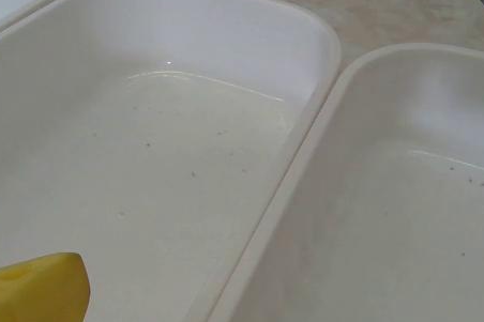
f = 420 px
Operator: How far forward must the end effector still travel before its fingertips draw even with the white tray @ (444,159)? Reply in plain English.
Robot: The along-axis distance from the fingertips to the white tray @ (444,159) works out to 131 millimeters.
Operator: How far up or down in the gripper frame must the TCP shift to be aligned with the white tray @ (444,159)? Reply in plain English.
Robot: For the arm to point straight at the white tray @ (444,159), its up/down shift in the tool frame is 52 millimeters down.
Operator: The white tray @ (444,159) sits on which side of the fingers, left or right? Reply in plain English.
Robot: Relative to my fingers, the white tray @ (444,159) is on my right.
